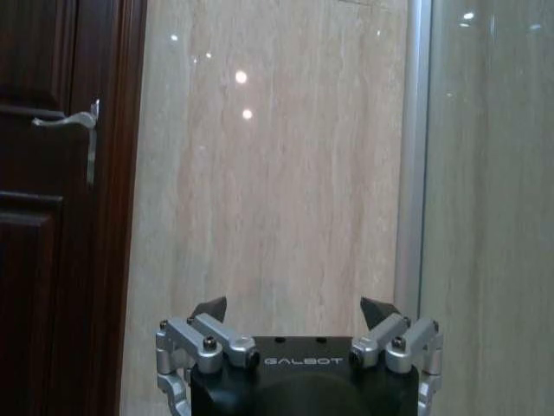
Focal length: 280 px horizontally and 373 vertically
**How far is pixel [224, 187] from where the picture was taken in mm? Format: JSON**
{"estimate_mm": 528}

**Order pixel [132, 226] and pixel [50, 276] by distance to the camera: which is closest? Format: JSON**
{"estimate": "pixel [132, 226]"}

**Depth to pixel [499, 88], please. I need it in mm. Format: JSON**
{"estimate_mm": 564}

**Depth to pixel [186, 62], please. I need it in mm. Format: JSON**
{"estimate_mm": 526}

